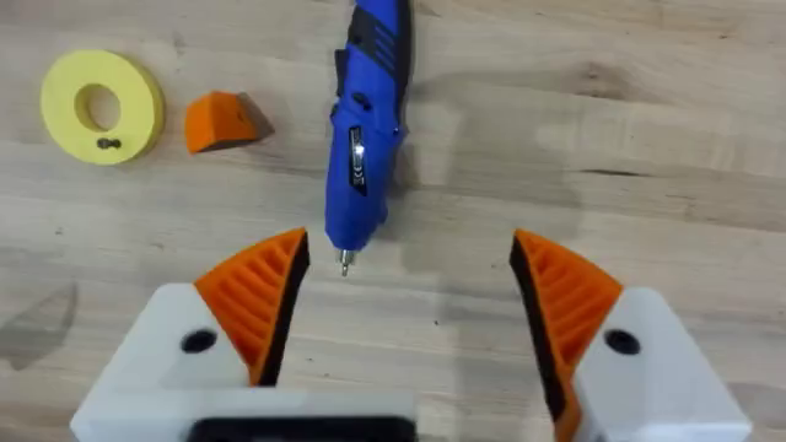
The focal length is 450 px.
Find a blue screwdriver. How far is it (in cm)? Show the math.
Position in the image: (375, 57)
Edges: (333, 134), (401, 140)
Size in the image = √((401 − 333)² + (140 − 134)²) = 68 px
Actual size ≈ 5.2 cm
Depth = focal length × actual size ÷ size in the image = 450 × 5.2 ÷ 68 = 34.4 cm
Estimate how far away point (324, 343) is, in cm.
40.5
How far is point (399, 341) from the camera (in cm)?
40.5
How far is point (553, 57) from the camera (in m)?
0.35
